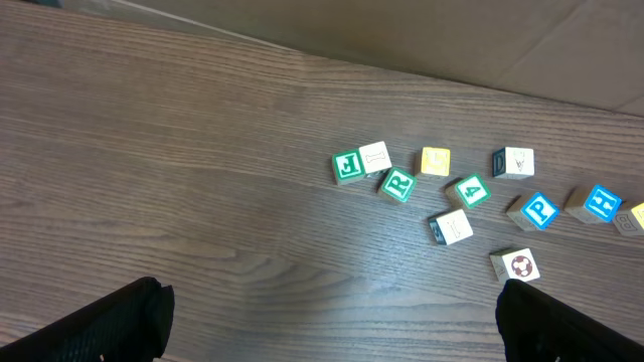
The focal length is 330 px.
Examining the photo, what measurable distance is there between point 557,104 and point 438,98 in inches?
5.84

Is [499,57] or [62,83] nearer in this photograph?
[499,57]

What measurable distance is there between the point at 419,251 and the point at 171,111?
34.1 cm

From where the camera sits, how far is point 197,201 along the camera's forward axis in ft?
1.250

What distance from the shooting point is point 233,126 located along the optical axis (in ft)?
1.308

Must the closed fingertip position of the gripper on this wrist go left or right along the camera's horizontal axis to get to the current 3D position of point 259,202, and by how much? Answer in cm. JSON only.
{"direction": "left", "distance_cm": 7.3}

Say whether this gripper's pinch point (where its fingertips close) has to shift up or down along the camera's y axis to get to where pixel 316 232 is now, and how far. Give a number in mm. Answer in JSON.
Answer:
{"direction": "down", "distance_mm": 24}

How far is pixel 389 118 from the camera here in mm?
399

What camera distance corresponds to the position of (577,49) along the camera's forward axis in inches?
12.35

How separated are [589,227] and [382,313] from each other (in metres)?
0.257

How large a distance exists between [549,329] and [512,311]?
0.014m

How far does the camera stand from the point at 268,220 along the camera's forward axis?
1.234 ft

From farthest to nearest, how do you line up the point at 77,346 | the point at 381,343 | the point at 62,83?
the point at 62,83 > the point at 381,343 > the point at 77,346

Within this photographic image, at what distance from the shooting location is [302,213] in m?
0.377

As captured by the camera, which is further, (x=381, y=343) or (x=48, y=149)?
(x=48, y=149)

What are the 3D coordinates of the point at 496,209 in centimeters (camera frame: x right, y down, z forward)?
(20.1, 3.2, 37.6)

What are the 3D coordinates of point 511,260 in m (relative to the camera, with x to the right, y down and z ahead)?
(0.195, 0.082, 0.335)

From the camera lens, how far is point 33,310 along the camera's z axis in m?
0.359

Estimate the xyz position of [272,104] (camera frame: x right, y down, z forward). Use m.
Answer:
(-0.062, -0.096, 0.404)

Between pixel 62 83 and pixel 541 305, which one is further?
pixel 62 83

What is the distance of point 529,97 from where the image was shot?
40.3cm

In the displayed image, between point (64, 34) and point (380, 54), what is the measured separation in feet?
1.354

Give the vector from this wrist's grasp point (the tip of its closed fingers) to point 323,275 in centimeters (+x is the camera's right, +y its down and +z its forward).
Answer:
(0.2, 7.0, 26.9)

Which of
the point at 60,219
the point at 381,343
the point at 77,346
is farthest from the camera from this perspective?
the point at 60,219

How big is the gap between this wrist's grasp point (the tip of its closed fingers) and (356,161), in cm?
26.9

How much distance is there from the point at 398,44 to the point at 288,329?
34.2 cm

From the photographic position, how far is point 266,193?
38.2cm
